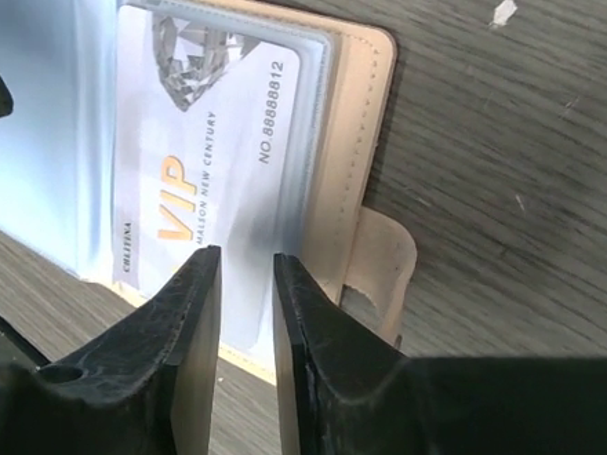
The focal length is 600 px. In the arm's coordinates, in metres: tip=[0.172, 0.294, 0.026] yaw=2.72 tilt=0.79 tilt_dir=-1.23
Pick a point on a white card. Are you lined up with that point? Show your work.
White card: pixel (207, 88)
Spot straight below the gripper: (258, 254)
Error right in the picture ≈ -0.014 m
Error up in the picture ≈ 0.042 m
Picture right, in the arm's axes = (cos(yaw), sin(yaw)) = (cos(2.72), sin(2.72)) = (-0.912, 0.409)
Picture up, in the arm's axes = (-sin(yaw), cos(yaw)) = (-0.409, -0.912)
Move = error right · picture right + error up · picture up = -0.014 · (-0.912, 0.409) + 0.042 · (-0.409, -0.912) = (-0.004, -0.044) m
Goal = tip + move = (0.172, 0.294) + (-0.004, -0.044) = (0.168, 0.250) m
Length of the move = √((-0.004)² + (-0.044)²) = 0.044 m
Lined up (within 0.02 m)? 0.044 ≥ 0.02, so no
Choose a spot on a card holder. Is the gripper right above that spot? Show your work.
Card holder: pixel (80, 26)
Spot straight below the gripper: (258, 254)
Error right in the picture ≈ -0.057 m
Error up in the picture ≈ 0.056 m
Picture right, in the arm's axes = (cos(yaw), sin(yaw)) = (cos(2.72), sin(2.72)) = (-0.912, 0.409)
Picture up, in the arm's axes = (-sin(yaw), cos(yaw)) = (-0.409, -0.912)
Move = error right · picture right + error up · picture up = -0.057 · (-0.912, 0.409) + 0.056 · (-0.409, -0.912) = (0.029, -0.074) m
Goal = tip + move = (0.172, 0.294) + (0.029, -0.074) = (0.201, 0.220) m
Length of the move = √(0.029² + (-0.074)²) = 0.079 m
Lined up (within 0.02 m)? 0.079 ≥ 0.02, so no
